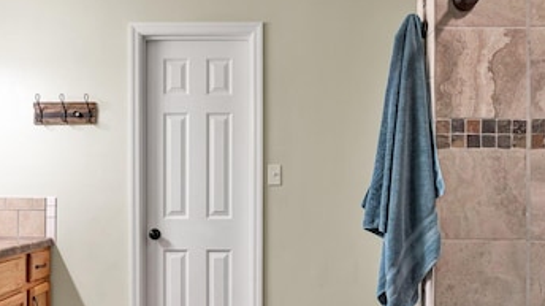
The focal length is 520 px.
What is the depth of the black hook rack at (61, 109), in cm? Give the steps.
Edge pixels: (33, 109), (98, 109)
True size ≈ 35.8 cm
Apparent size = 98 - 33 = 65 px
Distance = focal length * true size / apparent size = 520 * 35.8 / 65 = 286.4 cm
